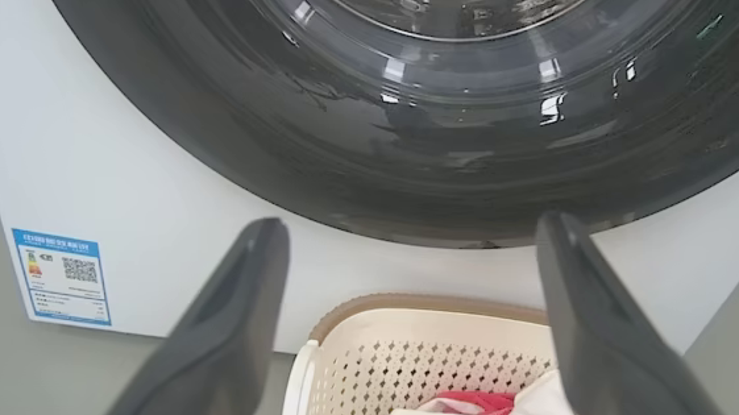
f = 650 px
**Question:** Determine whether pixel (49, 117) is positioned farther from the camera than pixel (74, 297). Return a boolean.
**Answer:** False

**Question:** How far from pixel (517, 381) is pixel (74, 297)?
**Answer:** Approximately 404 millimeters.

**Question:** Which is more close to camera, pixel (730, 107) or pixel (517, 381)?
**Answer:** Pixel (730, 107).

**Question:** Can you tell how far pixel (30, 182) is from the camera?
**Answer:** Approximately 505 millimeters.

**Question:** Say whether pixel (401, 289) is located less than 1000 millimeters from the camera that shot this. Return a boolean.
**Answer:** True

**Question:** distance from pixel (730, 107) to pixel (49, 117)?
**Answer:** Approximately 475 millimeters.

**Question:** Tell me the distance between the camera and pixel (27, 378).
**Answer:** Approximately 546 millimeters.

